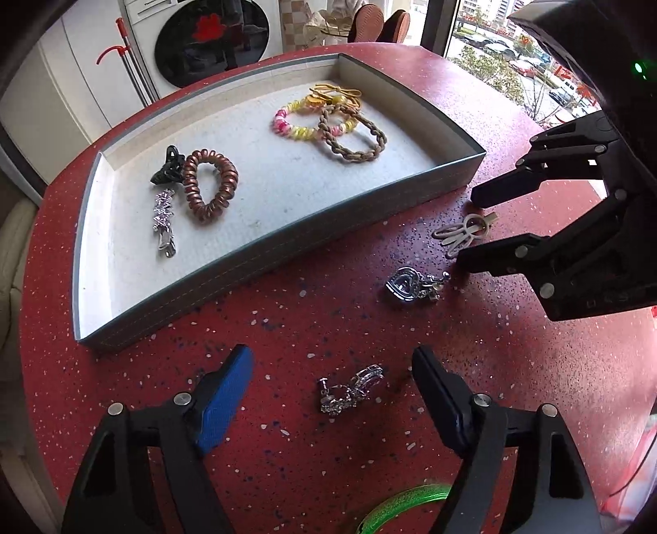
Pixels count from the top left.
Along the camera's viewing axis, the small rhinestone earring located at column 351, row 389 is 10 cm out.
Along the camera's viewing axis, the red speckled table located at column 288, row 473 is 10 cm out.
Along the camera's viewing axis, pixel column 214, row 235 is 14 cm out.
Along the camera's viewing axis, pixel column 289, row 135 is 17 cm out.
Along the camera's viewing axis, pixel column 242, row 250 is 10 cm out.
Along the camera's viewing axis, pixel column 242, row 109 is 20 cm out.
